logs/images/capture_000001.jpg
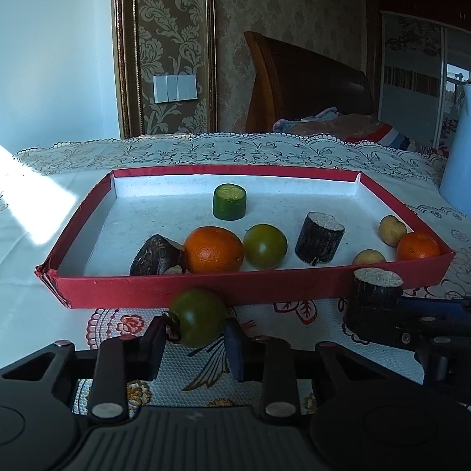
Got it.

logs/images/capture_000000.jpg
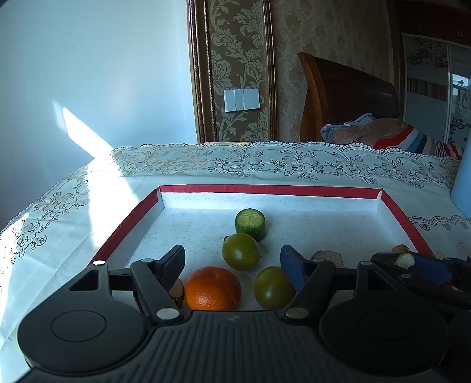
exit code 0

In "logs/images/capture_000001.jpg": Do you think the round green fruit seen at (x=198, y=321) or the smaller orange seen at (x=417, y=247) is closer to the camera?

round green fruit

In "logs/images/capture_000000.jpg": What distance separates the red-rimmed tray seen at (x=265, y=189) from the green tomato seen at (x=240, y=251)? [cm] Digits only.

11.2

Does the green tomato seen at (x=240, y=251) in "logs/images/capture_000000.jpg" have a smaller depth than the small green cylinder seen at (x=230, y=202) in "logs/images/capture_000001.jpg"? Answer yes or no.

yes

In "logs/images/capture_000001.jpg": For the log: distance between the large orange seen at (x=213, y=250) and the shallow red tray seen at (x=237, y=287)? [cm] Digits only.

3.1

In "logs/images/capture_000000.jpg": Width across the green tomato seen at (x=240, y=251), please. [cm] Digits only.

3.4

